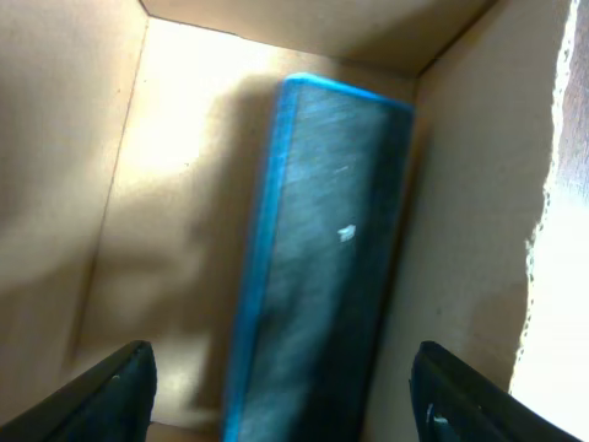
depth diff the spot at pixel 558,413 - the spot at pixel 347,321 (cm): 3.6
